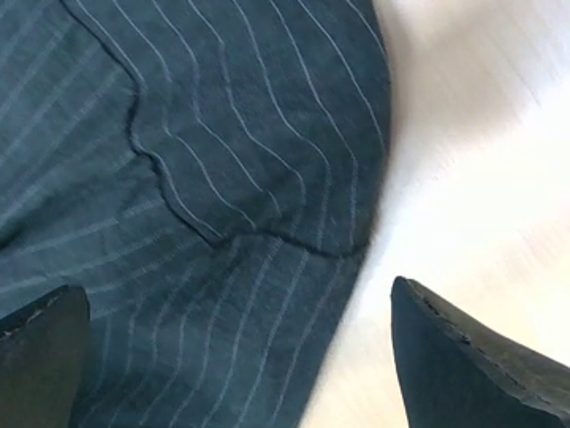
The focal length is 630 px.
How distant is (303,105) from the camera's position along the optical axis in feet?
0.66

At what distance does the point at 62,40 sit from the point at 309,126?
0.300ft

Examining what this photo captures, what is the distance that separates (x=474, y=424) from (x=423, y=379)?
1.13 inches

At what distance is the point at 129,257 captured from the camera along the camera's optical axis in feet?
0.79

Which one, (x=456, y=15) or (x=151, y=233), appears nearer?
(x=456, y=15)

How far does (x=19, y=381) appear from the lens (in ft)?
0.35

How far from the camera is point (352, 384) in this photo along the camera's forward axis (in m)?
0.25

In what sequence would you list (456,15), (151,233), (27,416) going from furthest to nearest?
(151,233) → (456,15) → (27,416)

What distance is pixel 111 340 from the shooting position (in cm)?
26.2

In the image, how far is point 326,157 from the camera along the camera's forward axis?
208mm

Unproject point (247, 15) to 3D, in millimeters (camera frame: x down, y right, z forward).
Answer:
(-61, -12, 192)

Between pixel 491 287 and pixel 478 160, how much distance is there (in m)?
0.05

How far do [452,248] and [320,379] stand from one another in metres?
0.08

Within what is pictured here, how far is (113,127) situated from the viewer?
22.0 cm

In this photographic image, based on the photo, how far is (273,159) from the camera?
210 millimetres

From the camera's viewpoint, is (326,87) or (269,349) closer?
(326,87)

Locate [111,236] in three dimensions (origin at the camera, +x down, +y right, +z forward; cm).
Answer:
(0.9, -6.6, 23.6)

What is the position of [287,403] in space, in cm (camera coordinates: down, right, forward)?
(7.9, 0.1, 26.0)

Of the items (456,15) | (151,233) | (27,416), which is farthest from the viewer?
(151,233)

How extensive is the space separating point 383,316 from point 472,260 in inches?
1.57

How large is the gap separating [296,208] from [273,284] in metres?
0.03

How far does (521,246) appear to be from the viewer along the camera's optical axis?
0.21 metres

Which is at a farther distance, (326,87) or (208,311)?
(208,311)
